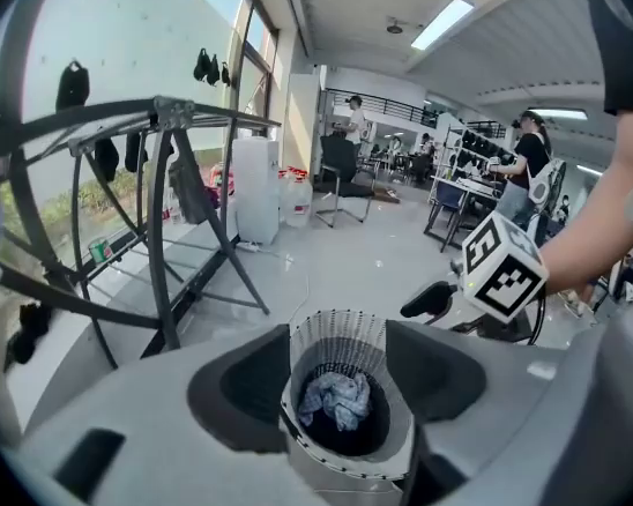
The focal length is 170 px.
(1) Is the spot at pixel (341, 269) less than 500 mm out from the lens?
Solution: no
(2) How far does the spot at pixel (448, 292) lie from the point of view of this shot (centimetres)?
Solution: 21.2 cm or so.
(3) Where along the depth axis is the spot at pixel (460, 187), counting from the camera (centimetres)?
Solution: That's 122.8 cm.
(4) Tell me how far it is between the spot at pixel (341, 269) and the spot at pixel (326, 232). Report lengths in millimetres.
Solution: The distance is about 587 mm.
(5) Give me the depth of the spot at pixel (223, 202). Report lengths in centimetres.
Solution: Approximately 44.5 cm.
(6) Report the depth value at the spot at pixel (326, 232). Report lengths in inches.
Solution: Roughly 70.2 in from the viewpoint.
